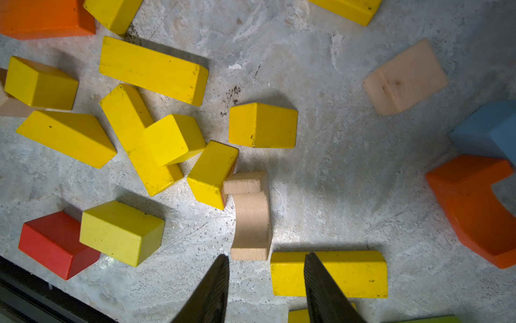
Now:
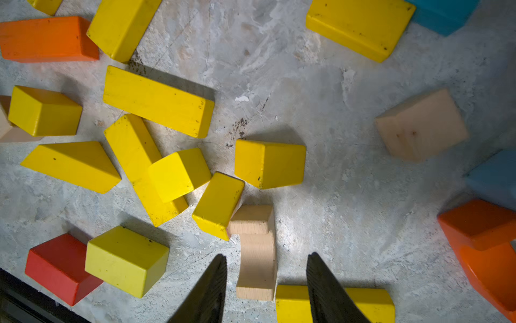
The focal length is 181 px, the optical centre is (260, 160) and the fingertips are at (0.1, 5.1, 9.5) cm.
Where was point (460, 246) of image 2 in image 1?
[447, 199]
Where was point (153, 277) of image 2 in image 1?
[149, 247]
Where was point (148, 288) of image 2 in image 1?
[143, 258]
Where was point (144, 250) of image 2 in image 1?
[139, 220]
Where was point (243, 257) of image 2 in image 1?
[238, 223]
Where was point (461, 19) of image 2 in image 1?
out of view
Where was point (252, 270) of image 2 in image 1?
[247, 233]
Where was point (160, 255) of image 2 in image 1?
[155, 226]
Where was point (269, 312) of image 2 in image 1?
[264, 281]
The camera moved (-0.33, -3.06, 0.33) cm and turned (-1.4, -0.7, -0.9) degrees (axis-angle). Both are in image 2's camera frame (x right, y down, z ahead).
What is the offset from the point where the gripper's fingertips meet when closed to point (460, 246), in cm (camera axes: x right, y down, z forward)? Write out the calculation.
Same point in image 1: (447, 199)
Lens distortion: small
Without the rotation = (447, 199) rotated by (1.4, 0.7, 0.9) degrees = (450, 198)
Disparity in y = 198 - 246 = -48 px
Pixels from centre = 198 - 160 = 38 px
Depth = (focal length × move down - pixels from centre × move ahead) / disparity = (181 × (-3.06) - 38 × 0.33) / (-48) = (-553.86 - 12.54) / (-48) = -566.4 / (-48) = 11.8 cm
Right of the camera ≈ 13.1 cm
Down from the camera ≈ 5.3 cm
From the fingertips = (right, down, depth) - fingertips = (13.1, 5.3, 11.8) - (0.1, 5.1, 9.5) = (13.0, 0.2, 2.3) cm
Would the fingertips close on that exact spot? no
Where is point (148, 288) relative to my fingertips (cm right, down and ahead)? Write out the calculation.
Same point in image 1: (143, 258)
Lens distortion: small
Without the rotation = (143, 258) rotated by (1.4, 0.7, 0.9) degrees = (146, 250)
Disparity in y = 250 - 288 = -38 px
Pixels from centre = 250 - 160 = 90 px
Depth = (focal length × move down - pixels from centre × move ahead) / disparity = (181 × (-3.06) - 90 × 0.33) / (-38) = (-553.86 - 29.7) / (-38) = -583.56 / (-38) = 15.4 cm
Right of the camera ≈ -9.6 cm
Down from the camera ≈ 10.2 cm
From the fingertips = (right, down, depth) - fingertips = (-9.6, 10.2, 15.4) - (0.1, 5.1, 9.5) = (-9.7, 5.1, 5.9) cm
Would the fingertips close on that exact spot? no
